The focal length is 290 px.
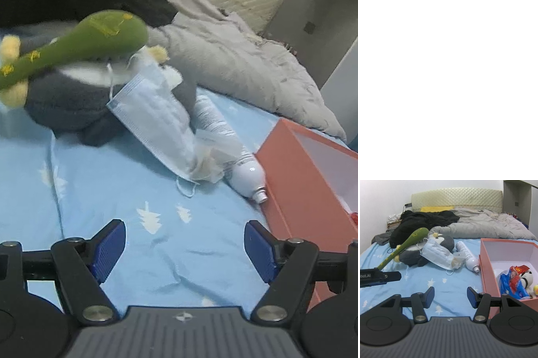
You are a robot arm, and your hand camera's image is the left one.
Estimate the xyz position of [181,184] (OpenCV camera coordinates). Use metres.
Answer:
(0.003, 0.007, 0.414)

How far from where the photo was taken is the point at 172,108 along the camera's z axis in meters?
0.409

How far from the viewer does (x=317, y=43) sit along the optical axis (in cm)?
188.1

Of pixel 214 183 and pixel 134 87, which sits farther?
pixel 214 183

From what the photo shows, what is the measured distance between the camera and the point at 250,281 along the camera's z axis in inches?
13.07

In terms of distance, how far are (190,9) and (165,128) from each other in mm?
812

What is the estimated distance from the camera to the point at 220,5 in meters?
1.687

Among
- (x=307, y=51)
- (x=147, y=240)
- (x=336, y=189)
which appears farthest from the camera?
(x=307, y=51)

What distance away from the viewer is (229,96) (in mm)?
725

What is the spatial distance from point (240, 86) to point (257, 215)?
0.389m

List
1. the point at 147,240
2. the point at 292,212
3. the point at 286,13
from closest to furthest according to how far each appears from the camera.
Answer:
the point at 147,240, the point at 292,212, the point at 286,13

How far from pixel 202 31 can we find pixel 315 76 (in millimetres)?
1389

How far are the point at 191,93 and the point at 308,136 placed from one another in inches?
8.98

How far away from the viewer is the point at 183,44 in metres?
0.625

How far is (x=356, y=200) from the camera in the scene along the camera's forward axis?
59.1cm

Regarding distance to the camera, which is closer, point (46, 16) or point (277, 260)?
point (277, 260)

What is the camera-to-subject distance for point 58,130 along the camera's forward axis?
1.142ft

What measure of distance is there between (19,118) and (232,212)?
0.321 metres

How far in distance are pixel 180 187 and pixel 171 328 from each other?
0.353m

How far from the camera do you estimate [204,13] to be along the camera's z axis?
1.030 meters

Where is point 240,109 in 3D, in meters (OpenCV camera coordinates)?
(0.152, -0.170, 0.700)

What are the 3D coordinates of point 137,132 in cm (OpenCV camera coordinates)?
(-5.5, -6.1, 38.1)

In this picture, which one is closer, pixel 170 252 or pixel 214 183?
pixel 170 252
